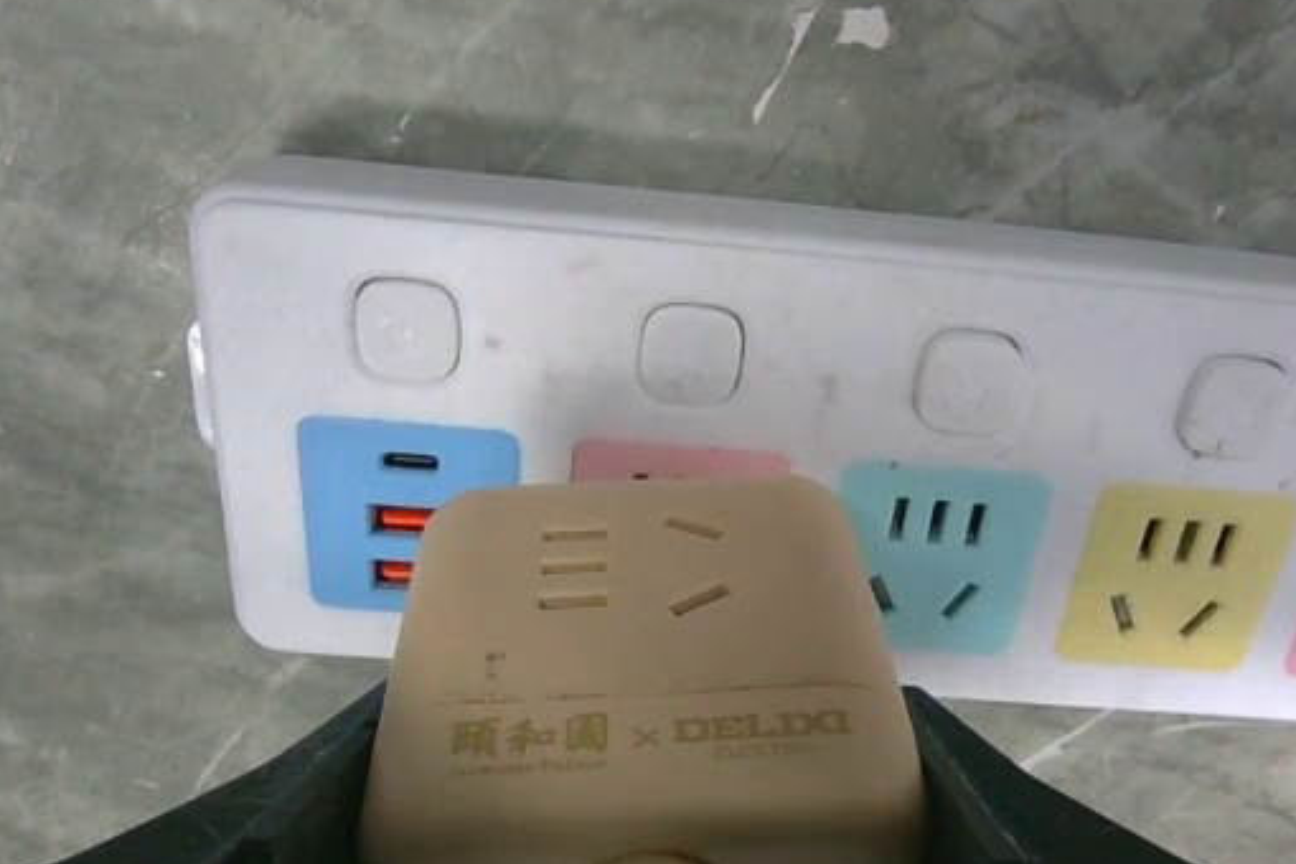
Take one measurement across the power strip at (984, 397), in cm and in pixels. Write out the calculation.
Real span: about 7.9 cm
Edges: (964, 695), (997, 226)
Span in pixels = sqrt((997 - 964)^2 + (695 - 226)^2) = 470 px
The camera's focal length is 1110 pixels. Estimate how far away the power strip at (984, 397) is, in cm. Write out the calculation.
Distance = focal length * real span / span in pixels = 1110 * 7.9 / 470 = 18.7 cm
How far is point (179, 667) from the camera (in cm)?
22.5
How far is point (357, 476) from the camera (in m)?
0.17
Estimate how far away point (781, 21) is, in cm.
16.9
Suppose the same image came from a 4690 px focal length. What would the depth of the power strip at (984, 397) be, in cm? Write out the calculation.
Distance = focal length * real span / span in pixels = 4690 * 7.9 / 470 = 78.8 cm
